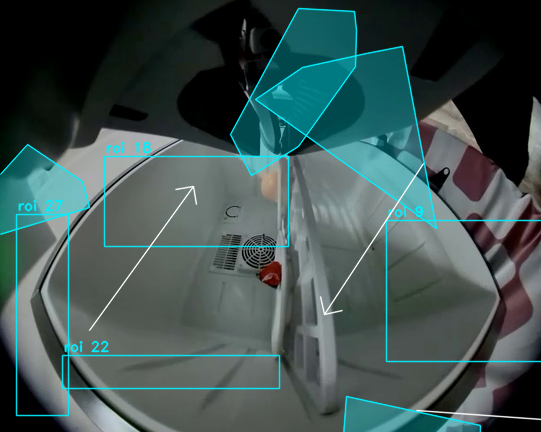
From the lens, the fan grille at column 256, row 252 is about 0.257m away.
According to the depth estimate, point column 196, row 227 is 0.243m from the camera.
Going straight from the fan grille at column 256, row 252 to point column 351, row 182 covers 0.303m.
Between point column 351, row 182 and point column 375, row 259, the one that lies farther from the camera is point column 351, row 182.
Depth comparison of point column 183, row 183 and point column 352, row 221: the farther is point column 352, row 221.
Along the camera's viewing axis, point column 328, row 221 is 0.339m out.
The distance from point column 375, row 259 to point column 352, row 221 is 0.130m.
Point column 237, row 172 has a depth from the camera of 0.324m.
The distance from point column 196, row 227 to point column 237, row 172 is 0.169m.
